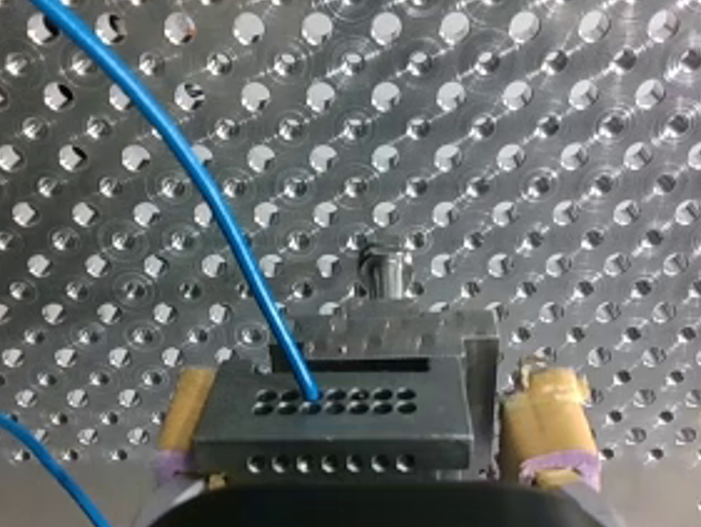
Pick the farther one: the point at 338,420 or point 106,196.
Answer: point 106,196
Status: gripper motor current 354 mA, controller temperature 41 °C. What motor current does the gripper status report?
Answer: 354 mA
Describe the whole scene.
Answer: A dark block with rows of round holes sits at the bottom, with a blue cable end at one of the holes and tan pieces to either side. Behind it is a shiny metal surface covered in a grid of holes. Part of another blue cable shows at the lower left.
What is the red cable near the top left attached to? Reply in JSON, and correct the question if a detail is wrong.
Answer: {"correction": "The cable is blue, not red.", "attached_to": "a dark block with rows of round holes"}
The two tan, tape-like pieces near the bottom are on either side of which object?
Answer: The dark block with holes
